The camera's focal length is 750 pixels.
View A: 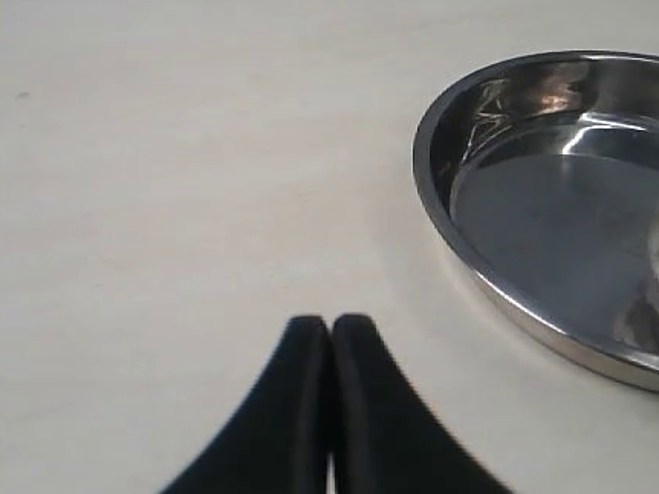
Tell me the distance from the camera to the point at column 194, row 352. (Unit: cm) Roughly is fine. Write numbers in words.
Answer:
Thirty-three centimetres.
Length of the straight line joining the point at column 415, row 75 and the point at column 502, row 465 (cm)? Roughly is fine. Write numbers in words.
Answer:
Twenty-eight centimetres.
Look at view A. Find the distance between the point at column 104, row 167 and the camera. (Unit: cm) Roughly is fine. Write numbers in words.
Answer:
Forty-two centimetres.
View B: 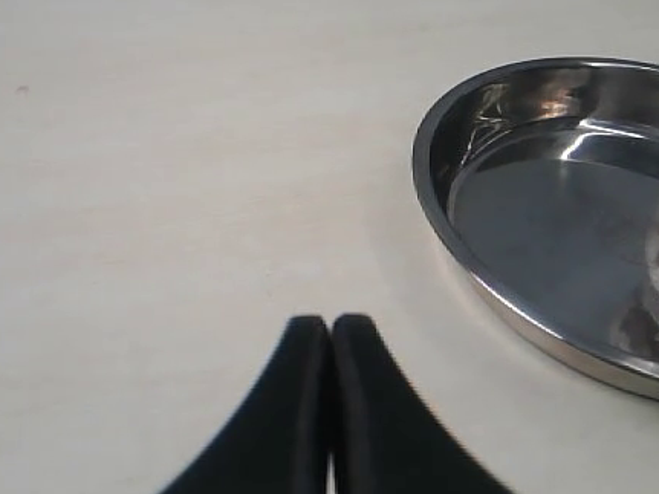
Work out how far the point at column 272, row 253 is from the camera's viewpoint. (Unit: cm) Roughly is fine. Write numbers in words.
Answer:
Thirty-seven centimetres.
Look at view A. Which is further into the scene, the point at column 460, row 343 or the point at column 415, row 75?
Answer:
The point at column 415, row 75.
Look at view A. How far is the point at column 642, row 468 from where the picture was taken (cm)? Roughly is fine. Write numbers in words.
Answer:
Thirty centimetres.
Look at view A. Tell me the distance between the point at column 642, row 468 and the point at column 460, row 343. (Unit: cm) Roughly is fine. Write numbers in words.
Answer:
Eight centimetres.
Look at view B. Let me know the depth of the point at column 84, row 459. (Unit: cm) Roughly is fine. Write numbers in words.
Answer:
Twenty-nine centimetres.
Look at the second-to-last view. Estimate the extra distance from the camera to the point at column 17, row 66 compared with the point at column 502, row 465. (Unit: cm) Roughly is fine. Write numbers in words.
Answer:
Twenty centimetres.
